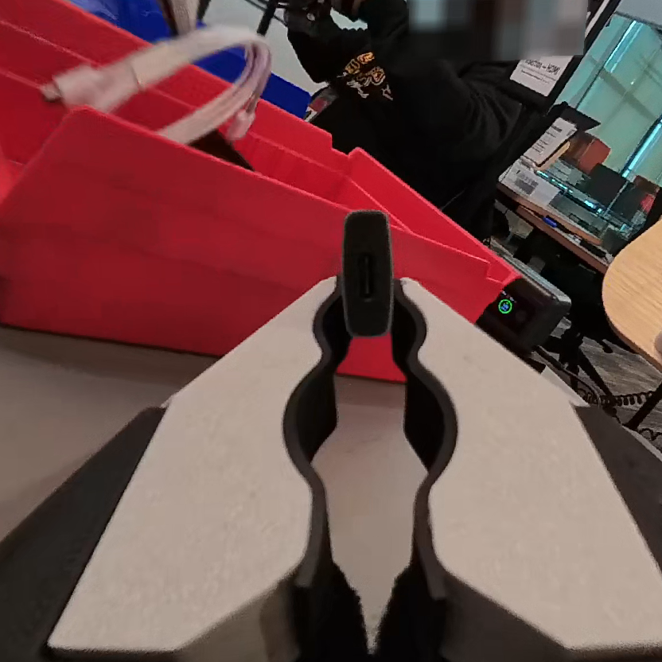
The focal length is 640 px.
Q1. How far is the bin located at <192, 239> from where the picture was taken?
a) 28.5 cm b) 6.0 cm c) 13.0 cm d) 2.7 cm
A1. a) 28.5 cm

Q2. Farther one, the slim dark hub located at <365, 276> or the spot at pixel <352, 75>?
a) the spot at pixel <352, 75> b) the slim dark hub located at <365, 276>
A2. a) the spot at pixel <352, 75>

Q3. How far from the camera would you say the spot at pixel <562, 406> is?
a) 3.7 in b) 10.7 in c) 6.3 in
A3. a) 3.7 in

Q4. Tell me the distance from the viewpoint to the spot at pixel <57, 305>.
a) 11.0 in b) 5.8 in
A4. a) 11.0 in

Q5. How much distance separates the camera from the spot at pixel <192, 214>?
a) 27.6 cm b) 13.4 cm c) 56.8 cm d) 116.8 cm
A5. a) 27.6 cm

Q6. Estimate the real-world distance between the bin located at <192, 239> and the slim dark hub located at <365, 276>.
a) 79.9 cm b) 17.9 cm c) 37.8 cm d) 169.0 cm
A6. b) 17.9 cm

